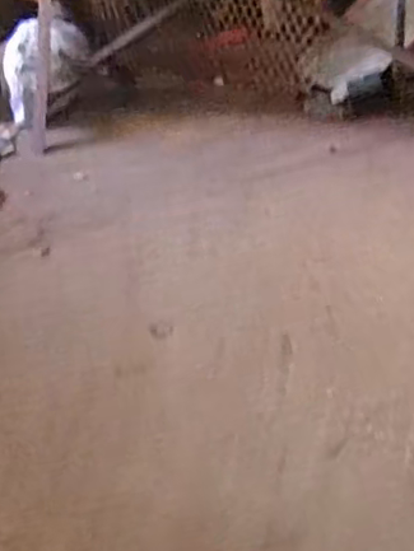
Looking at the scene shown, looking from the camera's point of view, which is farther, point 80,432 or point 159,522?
point 80,432

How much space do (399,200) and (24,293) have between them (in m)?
0.77

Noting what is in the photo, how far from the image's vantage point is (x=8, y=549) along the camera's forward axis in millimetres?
944

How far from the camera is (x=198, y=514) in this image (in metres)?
0.93

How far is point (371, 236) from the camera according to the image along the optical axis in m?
1.45

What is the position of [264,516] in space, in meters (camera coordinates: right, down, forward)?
(0.068, 0.282, 0.916)

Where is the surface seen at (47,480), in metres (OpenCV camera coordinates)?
(-0.209, 0.268, 1.031)

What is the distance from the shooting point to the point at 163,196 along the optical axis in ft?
5.67

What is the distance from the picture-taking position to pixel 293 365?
1.17 metres

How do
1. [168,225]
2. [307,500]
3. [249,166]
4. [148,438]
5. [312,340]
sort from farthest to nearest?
[249,166]
[168,225]
[312,340]
[148,438]
[307,500]

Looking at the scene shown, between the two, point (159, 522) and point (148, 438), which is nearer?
point (159, 522)

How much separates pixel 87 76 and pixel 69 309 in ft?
3.20

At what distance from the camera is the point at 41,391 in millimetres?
1201

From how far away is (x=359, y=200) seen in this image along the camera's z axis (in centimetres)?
159.8

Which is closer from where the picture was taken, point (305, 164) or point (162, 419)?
point (162, 419)

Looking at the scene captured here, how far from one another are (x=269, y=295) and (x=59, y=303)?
37.8 cm

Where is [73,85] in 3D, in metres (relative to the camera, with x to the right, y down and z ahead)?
(-0.368, -0.524, 2.066)

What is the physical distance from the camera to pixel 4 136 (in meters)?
2.12

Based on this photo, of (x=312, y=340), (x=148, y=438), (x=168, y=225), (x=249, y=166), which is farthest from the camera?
(x=249, y=166)

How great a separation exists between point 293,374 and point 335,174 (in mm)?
683

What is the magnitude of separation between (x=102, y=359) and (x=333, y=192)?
68.9 cm

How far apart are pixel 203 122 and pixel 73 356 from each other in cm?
101.8

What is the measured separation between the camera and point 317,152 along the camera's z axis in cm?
180.7
